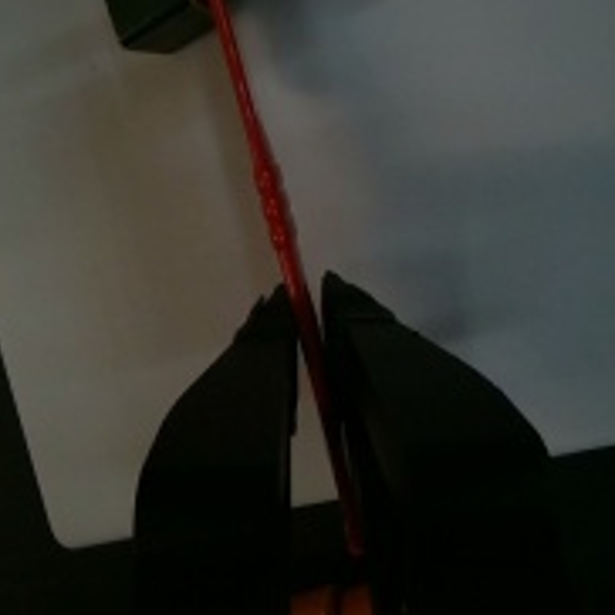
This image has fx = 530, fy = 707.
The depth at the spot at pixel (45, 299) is 17.8 cm.
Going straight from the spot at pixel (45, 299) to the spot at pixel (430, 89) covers 13.6 cm.
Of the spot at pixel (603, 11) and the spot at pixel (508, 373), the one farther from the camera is the spot at pixel (508, 373).
